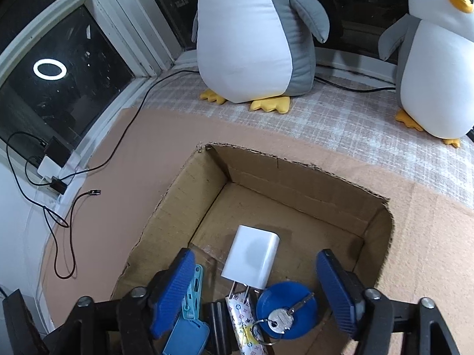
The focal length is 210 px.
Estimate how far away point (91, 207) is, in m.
0.291
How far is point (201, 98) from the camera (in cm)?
31.7
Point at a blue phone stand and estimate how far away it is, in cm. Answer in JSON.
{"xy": [184, 346], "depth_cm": 15.0}
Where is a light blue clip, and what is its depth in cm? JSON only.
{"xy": [192, 294], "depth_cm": 16.2}
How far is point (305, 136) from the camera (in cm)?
23.3
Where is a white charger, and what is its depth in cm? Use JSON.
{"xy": [252, 256], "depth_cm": 15.7}
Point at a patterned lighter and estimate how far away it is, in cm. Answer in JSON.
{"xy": [246, 329], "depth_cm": 14.6}
